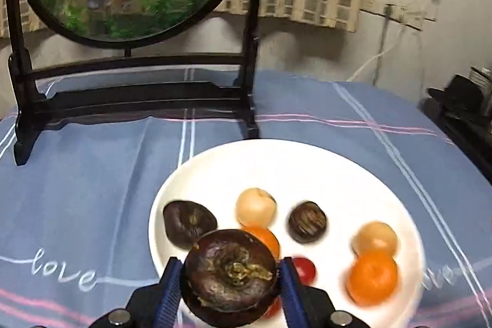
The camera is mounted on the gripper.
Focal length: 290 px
Please work out how wide the dark purple fruit near <230, 274> is. Answer: 3.8 cm
what is distance of the white plate to the camera Answer: 32.6 cm
Is it the orange-yellow tomato near <372, 282> or the dark purple fruit near <230, 274> that's farther from the camera? Answer: The orange-yellow tomato
